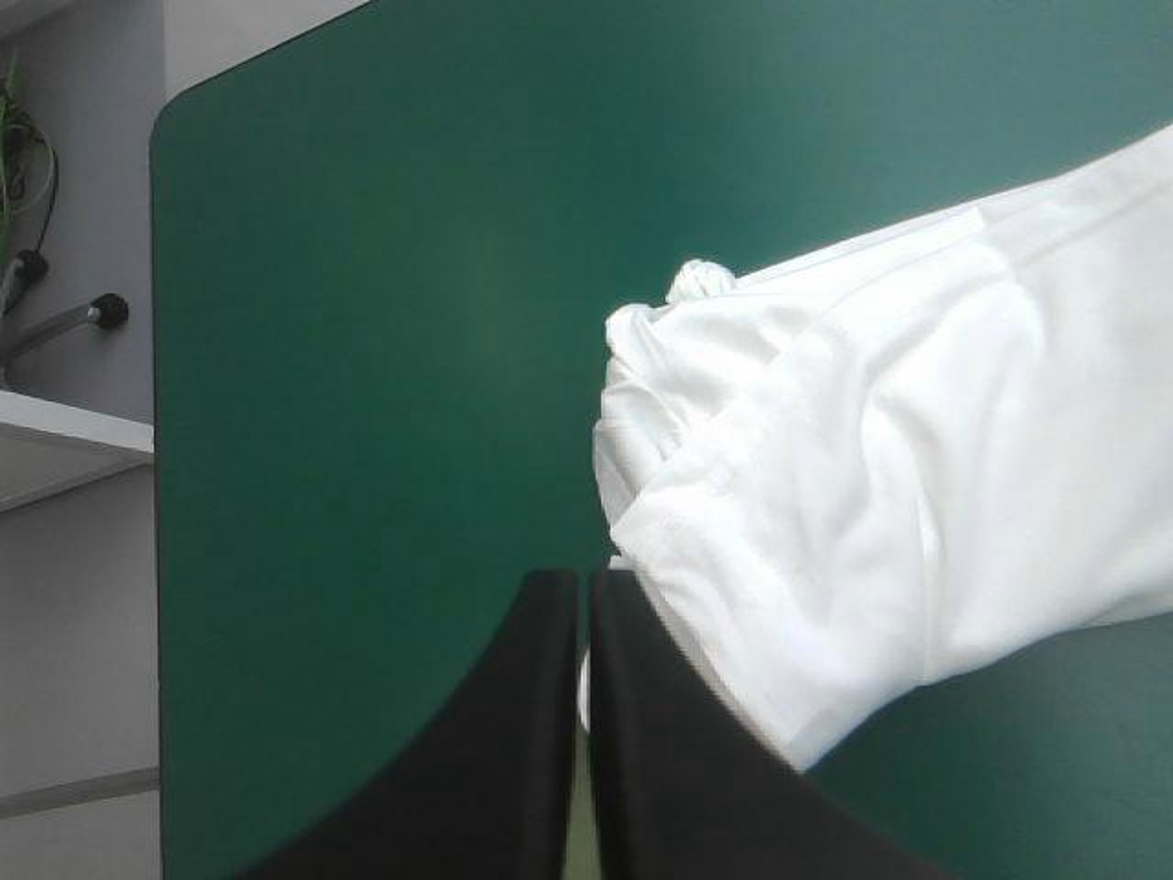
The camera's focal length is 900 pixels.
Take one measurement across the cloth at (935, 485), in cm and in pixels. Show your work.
Physical size ≈ 17.9 cm
Opposite edges: (865, 237), (985, 662)
Size in pixels = sqrt((985 - 865)^2 + (662 - 237)^2) = 442 px
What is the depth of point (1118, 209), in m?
0.341
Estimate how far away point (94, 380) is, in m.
1.777
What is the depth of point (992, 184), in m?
0.379
